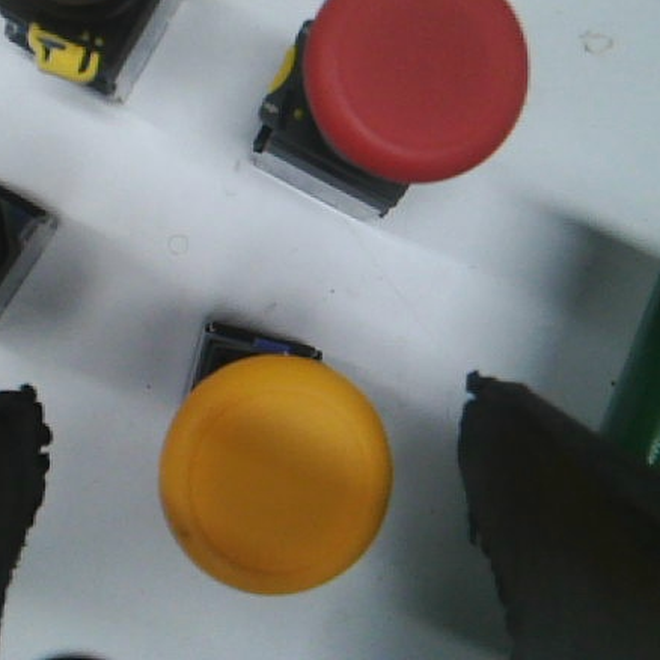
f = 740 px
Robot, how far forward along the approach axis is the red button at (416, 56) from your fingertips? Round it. 3 cm.
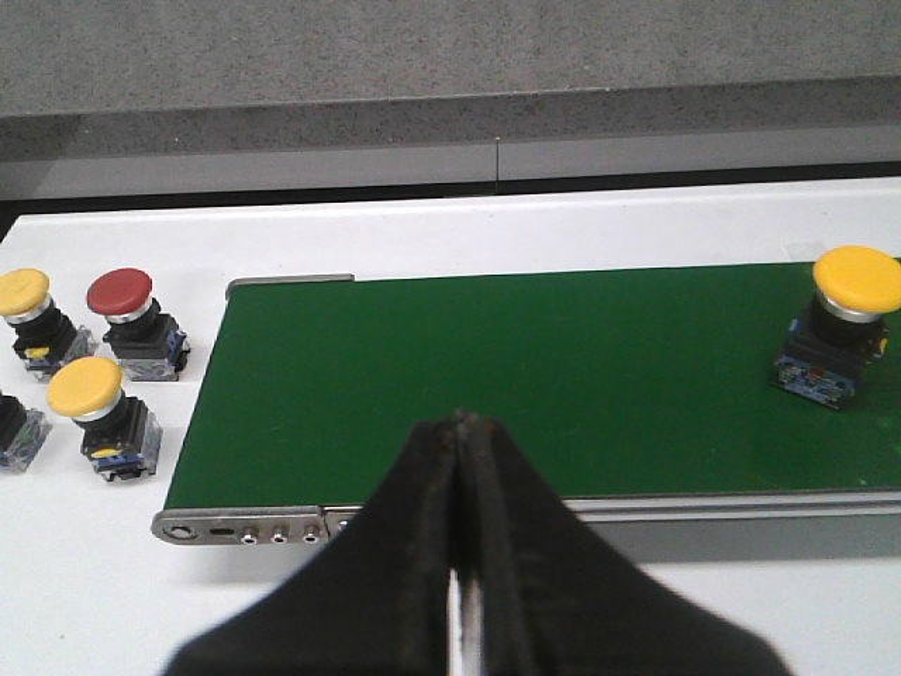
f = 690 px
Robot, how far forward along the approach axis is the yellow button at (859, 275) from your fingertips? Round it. 21 cm.
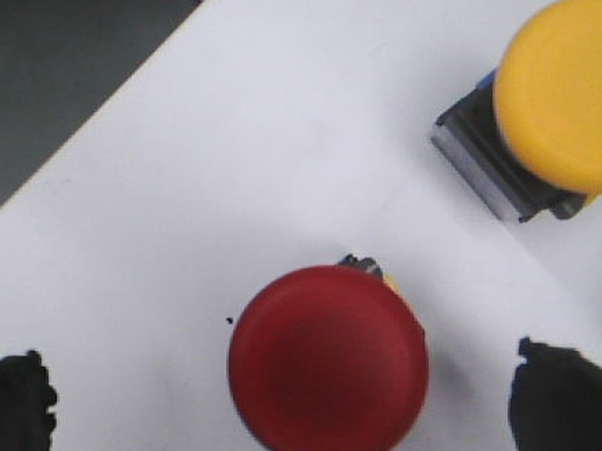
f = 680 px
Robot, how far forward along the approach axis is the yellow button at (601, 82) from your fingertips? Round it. 3 cm.
